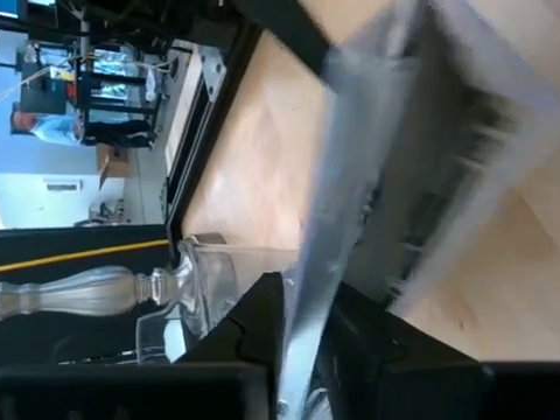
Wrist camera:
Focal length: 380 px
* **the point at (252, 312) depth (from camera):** 0.077 meters
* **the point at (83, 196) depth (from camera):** 3.241 meters
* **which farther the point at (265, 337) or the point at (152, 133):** the point at (152, 133)
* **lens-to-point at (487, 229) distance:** 0.169 meters
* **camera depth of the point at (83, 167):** 3.142 meters
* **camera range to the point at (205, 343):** 0.064 meters
